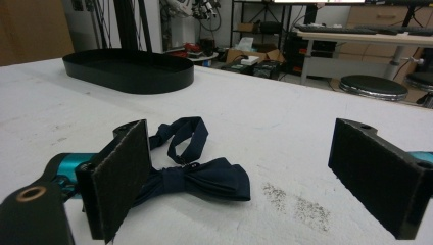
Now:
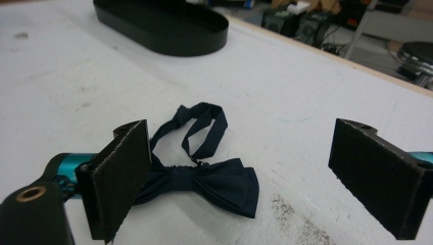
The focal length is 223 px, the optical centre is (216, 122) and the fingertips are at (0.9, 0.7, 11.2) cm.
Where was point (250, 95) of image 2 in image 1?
[223, 114]
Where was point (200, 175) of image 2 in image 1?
[192, 171]
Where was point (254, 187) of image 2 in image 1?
[244, 177]
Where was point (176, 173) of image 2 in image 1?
[167, 173]
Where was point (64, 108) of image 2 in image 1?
[38, 144]
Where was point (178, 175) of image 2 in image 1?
[169, 174]
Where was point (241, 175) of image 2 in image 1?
[230, 168]
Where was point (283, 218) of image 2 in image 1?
[277, 201]
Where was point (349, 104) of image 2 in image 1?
[310, 111]
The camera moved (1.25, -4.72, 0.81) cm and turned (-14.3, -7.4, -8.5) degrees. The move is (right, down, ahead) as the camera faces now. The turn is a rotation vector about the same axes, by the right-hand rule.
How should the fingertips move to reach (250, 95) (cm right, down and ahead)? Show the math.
In image 1: (223, 114)
Lens distortion: small
With the camera's turn undone = (223, 114) rotated by (14.3, 7.4, 8.5) degrees = (259, 60)
Shift in y = 60 - 95 = -35 px
Pixels from centre = 60 - 122 = -62 px
Depth = (focal length * move down - pixels from centre * move ahead) / shift = (223 * (-4.72) - (-62) * 0.81) / (-35) = (-1052.56 - (-50.22)) / (-35) = -1002.34 / (-35) = 28.6 cm
Right of the camera = (x - centre x) * depth / focal length = (250 - 216) * 28.6 / 223 = 4.4 cm
Down from the camera = (y - centre y) * depth / focal length = (95 - 122) * 28.6 / 223 = -3.5 cm
From the fingertips = (right, down, depth) - fingertips = (4.4, -3.5, 28.6) - (0.9, 0.7, 11.2) = (3.5, -4.2, 17.4) cm
Between the fingers? no
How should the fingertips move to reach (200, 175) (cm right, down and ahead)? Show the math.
In image 1: (192, 171)
Lens distortion: small
With the camera's turn undone = (192, 171) rotated by (14.3, 7.4, 8.5) degrees = (218, 113)
Shift in y = 113 - 175 = -62 px
Pixels from centre = 113 - 122 = -9 px
Depth = (focal length * move down - pixels from centre * move ahead) / shift = (223 * (-4.72) - (-9) * 0.81) / (-62) = (-1052.56 - (-7.29)) / (-62) = -1045.27 / (-62) = 16.9 cm
Right of the camera = (x - centre x) * depth / focal length = (200 - 216) * 16.9 / 223 = -1.2 cm
Down from the camera = (y - centre y) * depth / focal length = (175 - 122) * 16.9 / 223 = 4.0 cm
From the fingertips = (right, down, depth) - fingertips = (-1.2, 4.0, 16.9) - (0.9, 0.7, 11.2) = (-2.1, 3.3, 5.7) cm
Between the fingers? no
